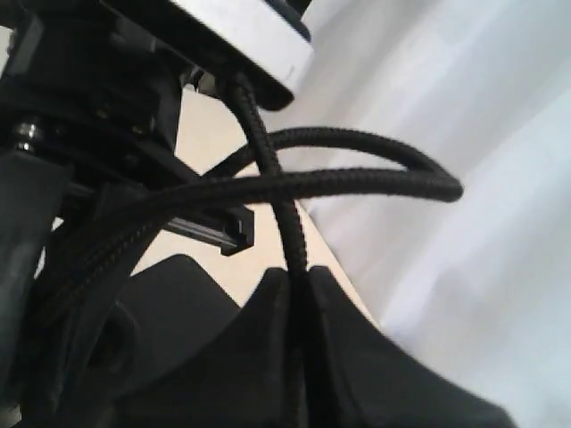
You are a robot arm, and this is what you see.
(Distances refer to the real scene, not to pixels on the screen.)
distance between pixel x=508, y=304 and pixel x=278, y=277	0.397 meters
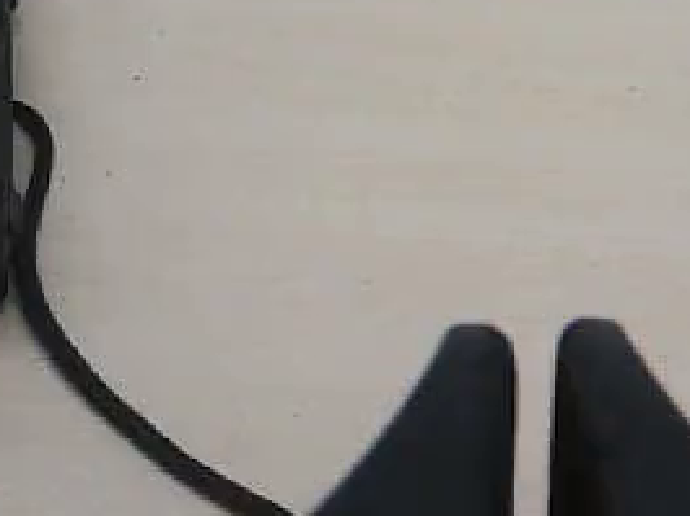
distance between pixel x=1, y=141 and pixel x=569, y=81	0.251 meters
